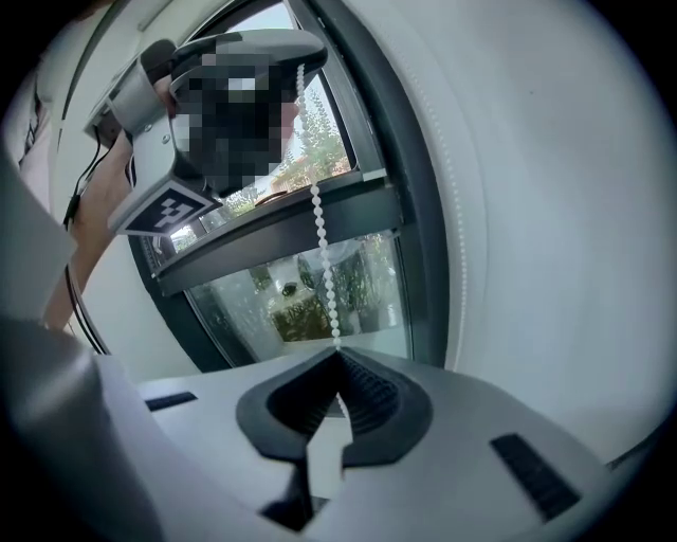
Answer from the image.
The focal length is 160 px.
Which is more close to camera, the spot at pixel [249, 179] or the spot at pixel [446, 271]?

That's the spot at pixel [249, 179].

Which is more close to camera, the spot at pixel [360, 211] or the spot at pixel [219, 247]?

That's the spot at pixel [360, 211].

Which is more close to camera, the spot at pixel [261, 258] or the spot at pixel [447, 255]?

That's the spot at pixel [447, 255].

Estimate how far the spot at pixel [360, 211] lies from the spot at pixel [303, 194] in the physical scene.

I'd say 8.7 centimetres.

what is distance of the spot at pixel [303, 194] to the camera

The camera is 21.7 centimetres from the spot at pixel [303, 194].

